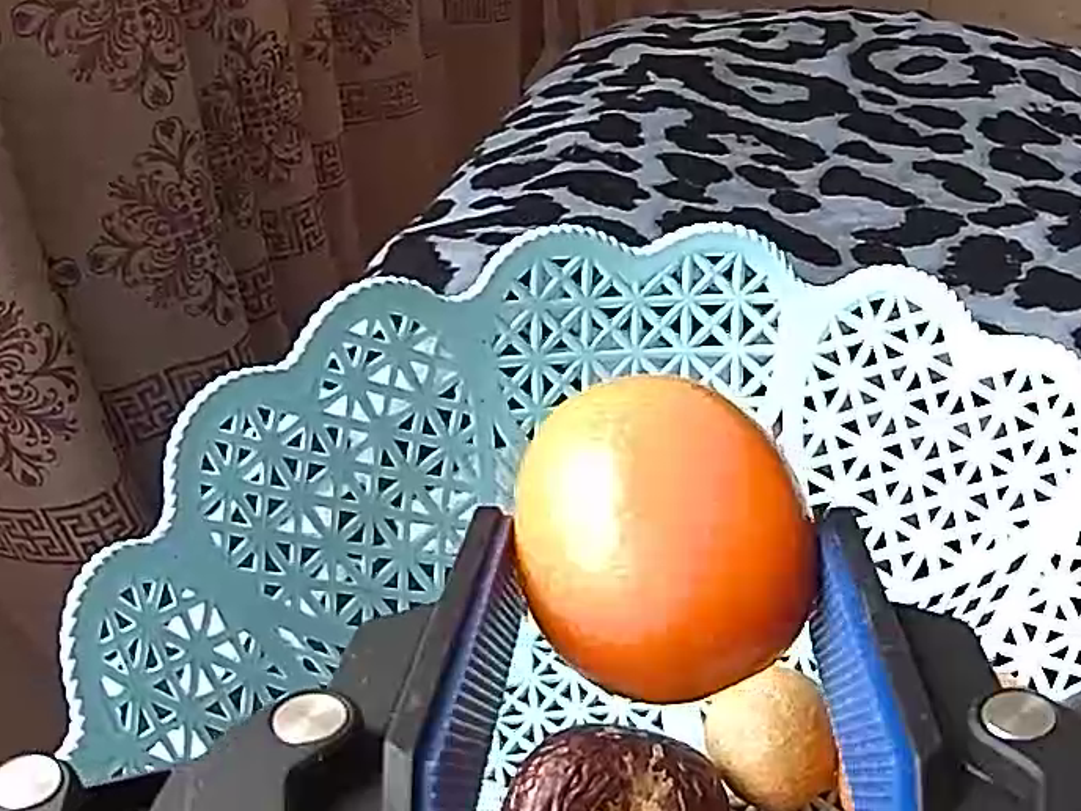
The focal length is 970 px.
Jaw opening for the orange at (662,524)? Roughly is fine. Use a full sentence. To grasp the orange at (662,524), the gripper must open about 3 cm.
